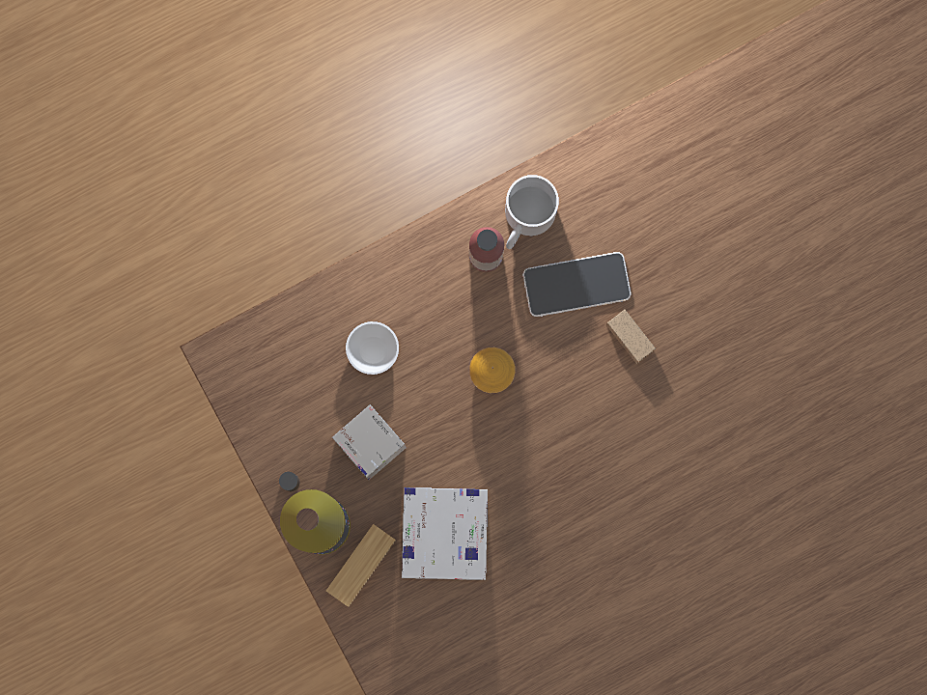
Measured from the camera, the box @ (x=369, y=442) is 10 feet away.
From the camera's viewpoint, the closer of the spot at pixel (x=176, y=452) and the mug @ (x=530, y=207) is the mug @ (x=530, y=207).
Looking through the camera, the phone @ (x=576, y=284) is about 11 feet away.
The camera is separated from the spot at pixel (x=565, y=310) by 11 feet.
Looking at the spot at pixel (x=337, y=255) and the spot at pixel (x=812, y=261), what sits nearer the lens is the spot at pixel (x=812, y=261).
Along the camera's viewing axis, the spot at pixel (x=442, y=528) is 10 feet out.
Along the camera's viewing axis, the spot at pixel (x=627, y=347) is 11 feet out.
